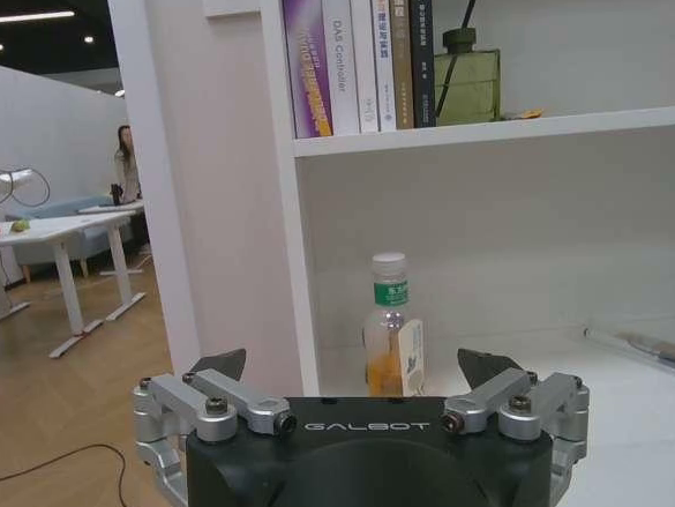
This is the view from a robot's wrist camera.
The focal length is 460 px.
### What distance is there between point (x=653, y=38) and point (x=344, y=343)?
Options: 140 cm | 32 cm | 15 cm | 66 cm
66 cm

### What distance is there between point (x=68, y=357) and point (x=157, y=52)?
Options: 180 cm | 366 cm | 257 cm
257 cm

### What distance is there between point (x=28, y=161) and point (x=88, y=128)?
Options: 247 cm | 59 cm | 120 cm
120 cm

### Depth estimate for point (x=344, y=343), please.
Options: 154 cm | 610 cm | 307 cm | 78 cm
78 cm

